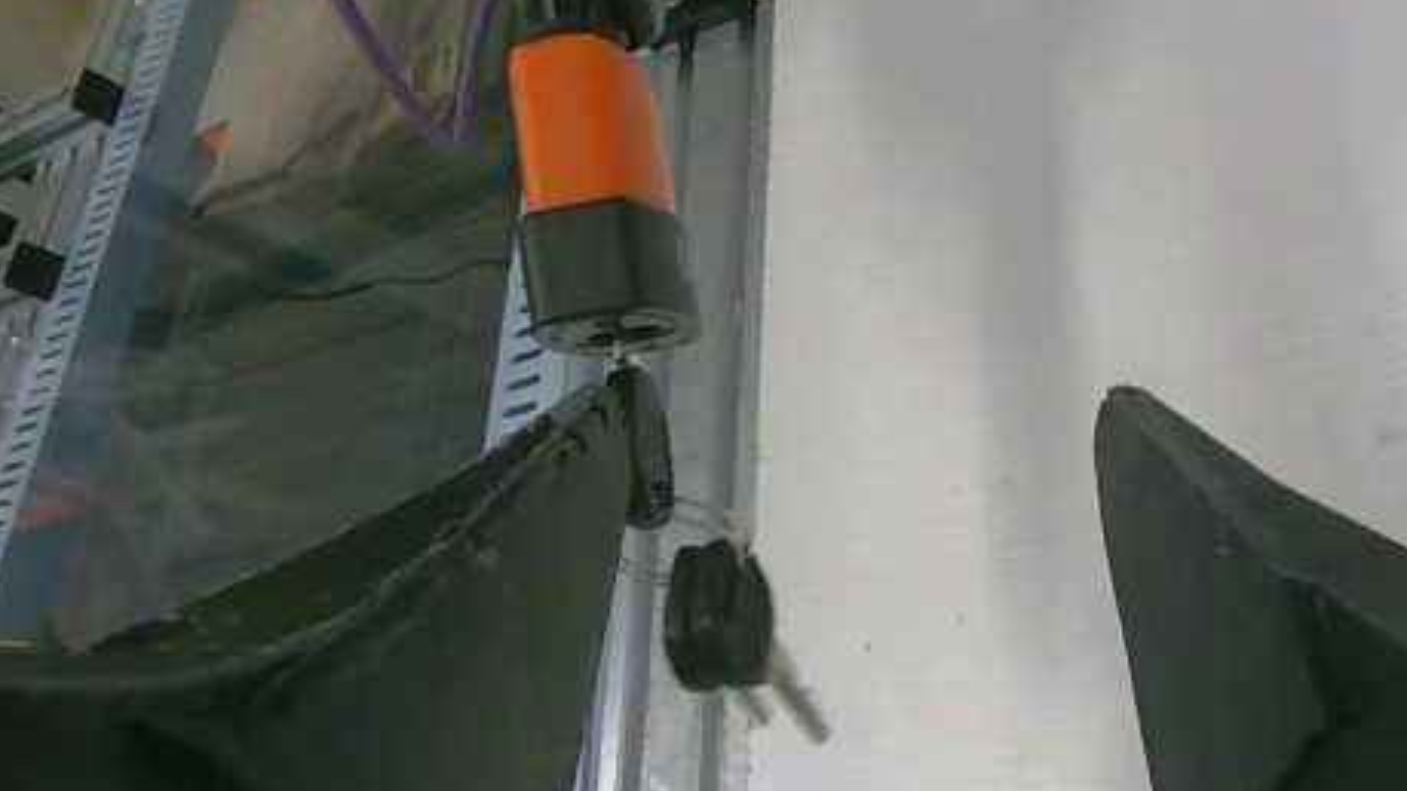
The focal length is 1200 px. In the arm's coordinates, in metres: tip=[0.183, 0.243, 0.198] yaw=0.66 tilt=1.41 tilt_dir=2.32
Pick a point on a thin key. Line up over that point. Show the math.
Thin key: pixel (804, 709)
Going straight down, the gripper lands at: (1230, 662)
Error right in the image: about -0.122 m
Error up in the image: about -0.001 m
Image right, in the arm's axes = (cos(yaw), sin(yaw)) = (cos(0.66), sin(0.66)) = (0.790, 0.613)
Image up, in the arm's axes = (-sin(yaw), cos(yaw)) = (-0.613, 0.790)
Move = error right * image right + error up * image up = -0.122 * (0.790, 0.613) + (-0.001) * (-0.613, 0.790) = (-0.096, -0.076) m
New position = tip + move = (0.183, 0.243) + (-0.096, -0.076) = (0.087, 0.167) m
Length of the move = sqrt((-0.096)^2 + (-0.076)^2) = 0.122 m
Already lined up (within 0.02 m)? 0.122 >= 0.02, so no
